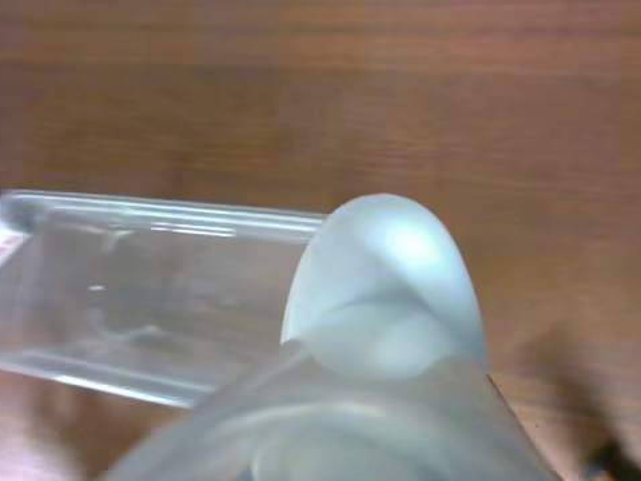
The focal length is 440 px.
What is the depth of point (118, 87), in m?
0.446
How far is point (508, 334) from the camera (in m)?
0.333
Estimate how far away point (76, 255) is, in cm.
41.8
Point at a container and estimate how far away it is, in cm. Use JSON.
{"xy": [128, 307], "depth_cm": 40.8}
